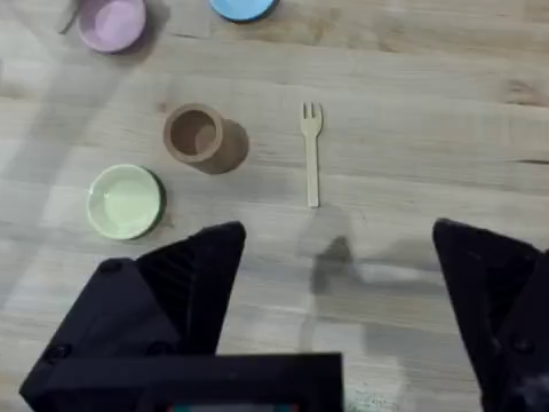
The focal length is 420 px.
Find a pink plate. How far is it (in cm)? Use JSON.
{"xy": [113, 18], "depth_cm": 46.6}
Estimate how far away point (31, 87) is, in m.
0.468
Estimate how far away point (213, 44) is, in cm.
46.0
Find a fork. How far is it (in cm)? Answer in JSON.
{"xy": [311, 116], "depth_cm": 44.1}
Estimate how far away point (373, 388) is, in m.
0.407
